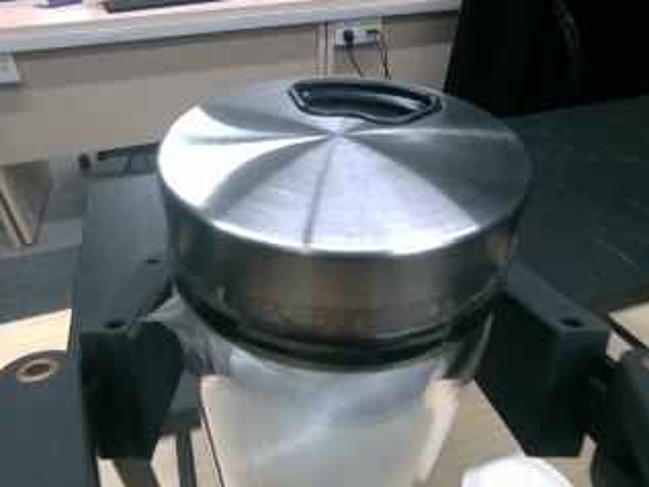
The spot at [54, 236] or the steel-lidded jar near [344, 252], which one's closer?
the steel-lidded jar near [344, 252]
